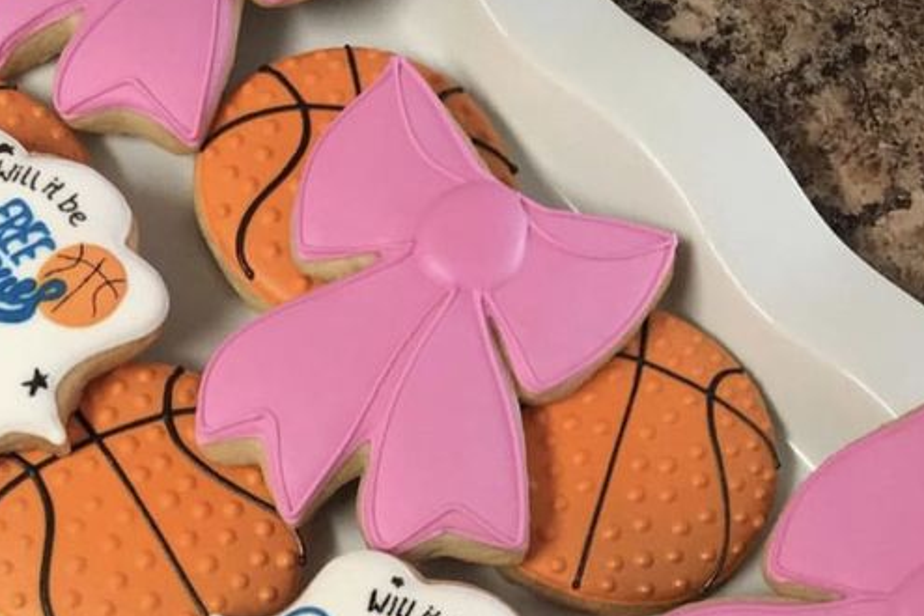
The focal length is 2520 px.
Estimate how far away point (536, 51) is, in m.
0.55
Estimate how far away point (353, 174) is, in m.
0.52
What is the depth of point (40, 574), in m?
0.50
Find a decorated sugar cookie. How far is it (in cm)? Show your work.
Position in the image: (422, 333)
Opposite edges: (295, 519), (493, 180)
Apparent size = √((493 − 295)² + (519 − 180)²) = 393 px
True size ≈ 8.1 cm
Depth = focal length × true size / apparent size = 2520 × 8.1 / 393 = 51.9 cm
